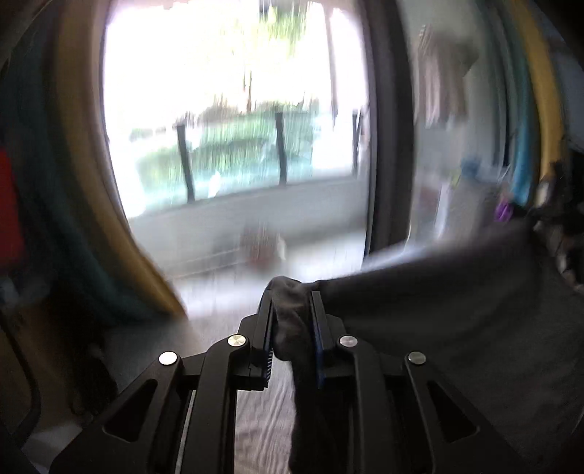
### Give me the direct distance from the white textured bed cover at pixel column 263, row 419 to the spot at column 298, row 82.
It comes to 75.4 in.

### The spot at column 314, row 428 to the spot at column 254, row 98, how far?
~69.8 in

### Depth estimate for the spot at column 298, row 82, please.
Depth: 56.9 in.

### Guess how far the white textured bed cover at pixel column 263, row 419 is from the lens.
About 5.7 in.

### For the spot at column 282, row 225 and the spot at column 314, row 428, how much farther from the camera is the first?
65.0 in behind.

